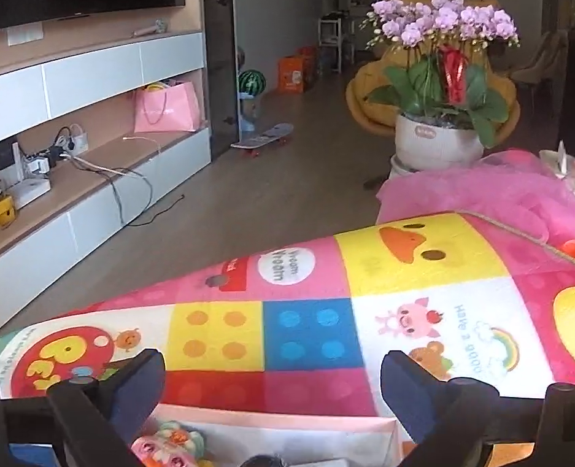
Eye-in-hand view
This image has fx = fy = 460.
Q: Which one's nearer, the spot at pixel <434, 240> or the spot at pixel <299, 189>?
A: The spot at pixel <434, 240>
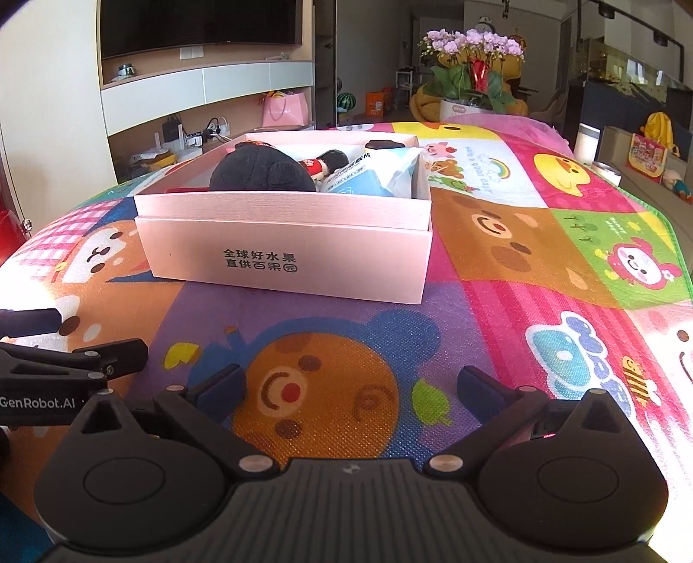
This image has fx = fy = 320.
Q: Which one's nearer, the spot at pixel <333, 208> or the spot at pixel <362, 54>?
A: The spot at pixel <333, 208>
